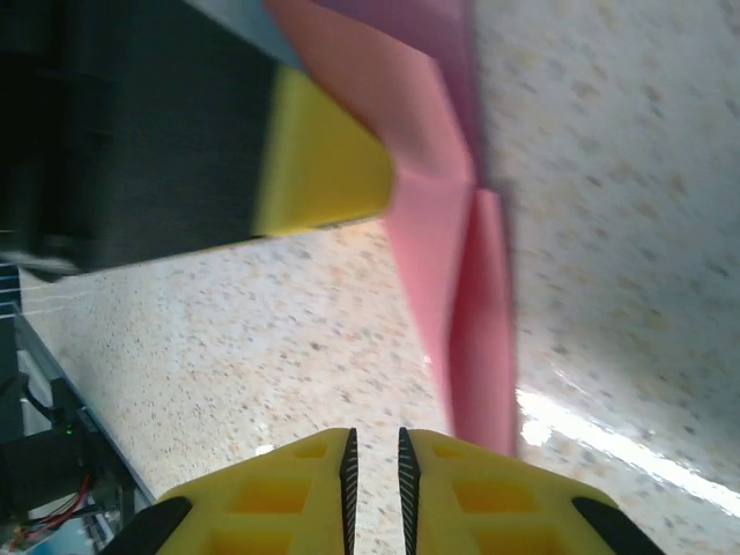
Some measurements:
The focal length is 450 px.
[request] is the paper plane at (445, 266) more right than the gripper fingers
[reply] yep
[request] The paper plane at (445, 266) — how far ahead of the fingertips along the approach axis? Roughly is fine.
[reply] 5 centimeters
